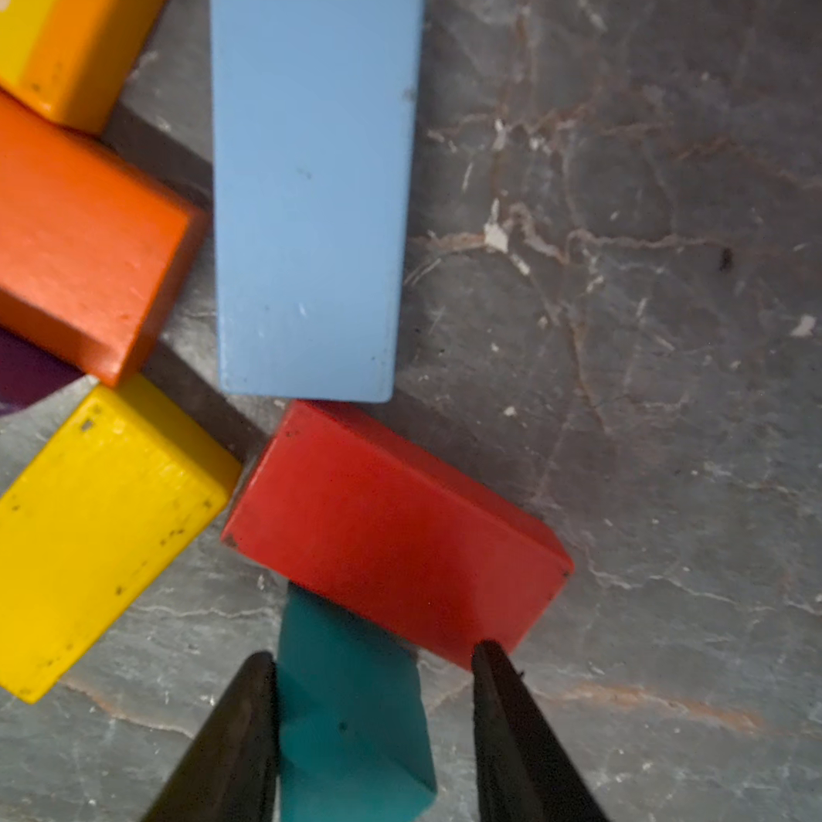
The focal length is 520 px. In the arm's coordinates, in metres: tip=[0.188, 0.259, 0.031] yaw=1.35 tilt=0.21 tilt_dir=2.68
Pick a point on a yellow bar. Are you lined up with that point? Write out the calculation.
Yellow bar: pixel (76, 537)
Where the gripper would land: (375, 696)
Gap right in the image ≈ -0.053 m
Gap up in the image ≈ 0.028 m
Image right, in the arm's axes = (cos(yaw), sin(yaw)) = (cos(1.35), sin(1.35)) = (0.219, 0.976)
Image up, in the arm's axes = (-sin(yaw), cos(yaw)) = (-0.976, 0.219)
Move = gap right × image right + gap up × image up = -0.053 × (0.219, 0.976) + 0.028 × (-0.976, 0.219) = (-0.039, -0.046) m
Goal = tip + move = (0.188, 0.259) + (-0.039, -0.046) = (0.149, 0.213) m
Distance to move = √((-0.039)² + (-0.046)²) = 0.060 m
Lined up (within 0.02 m)? 0.060 ≥ 0.02, so no
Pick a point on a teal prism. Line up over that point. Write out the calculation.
Teal prism: pixel (348, 738)
Where the gripper would land: (375, 696)
Gap right in the image ≈ -0.006 m
Gap up in the image ≈ 0.003 m
Image right, in the arm's axes = (cos(yaw), sin(yaw)) = (cos(1.35), sin(1.35)) = (0.219, 0.976)
Image up, in the arm's axes = (-sin(yaw), cos(yaw)) = (-0.976, 0.219)
Move = gap right × image right + gap up × image up = -0.006 × (0.219, 0.976) + 0.003 × (-0.976, 0.219) = (-0.004, -0.005) m
Goal = tip + move = (0.188, 0.259) + (-0.004, -0.005) = (0.184, 0.254) m
Distance to move = √((-0.004)² + (-0.005)²) = 0.006 m
Already lined up (within 0.02 m)? 0.006 < 0.02, so yes
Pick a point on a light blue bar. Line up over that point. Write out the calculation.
Light blue bar: pixel (314, 176)
Where the gripper would land: (375, 696)
Gap right in the image ≈ -0.011 m
Gap up in the image ≈ 0.084 m
Image right, in the arm's axes = (cos(yaw), sin(yaw)) = (cos(1.35), sin(1.35)) = (0.219, 0.976)
Image up, in the arm's axes = (-sin(yaw), cos(yaw)) = (-0.976, 0.219)
Move = gap right × image right + gap up × image up = -0.011 × (0.219, 0.976) + 0.084 × (-0.976, 0.219) = (-0.084, 0.008) m
Goal = tip + move = (0.188, 0.259) + (-0.084, 0.008) = (0.104, 0.267) m
Distance to move = √((-0.084)² + 0.008²) = 0.084 m
Already lined up (within 0.02 m)? 0.084 ≥ 0.02, so no
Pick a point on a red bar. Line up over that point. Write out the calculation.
Red bar: pixel (389, 529)
Where the gripper would land: (375, 696)
Gap right in the image ≈ 0.002 m
Gap up in the image ≈ 0.029 m
Image right, in the arm's axes = (cos(yaw), sin(yaw)) = (cos(1.35), sin(1.35)) = (0.219, 0.976)
Image up, in the arm's axes = (-sin(yaw), cos(yaw)) = (-0.976, 0.219)
Move = gap right × image right + gap up × image up = 0.002 × (0.219, 0.976) + 0.029 × (-0.976, 0.219) = (-0.028, 0.008) m
Goal = tip + move = (0.188, 0.259) + (-0.028, 0.008) = (0.160, 0.267) m
Distance to move = √((-0.028)² + 0.008²) = 0.029 m
Already lined up (within 0.02 m)? 0.029 ≥ 0.02, so no
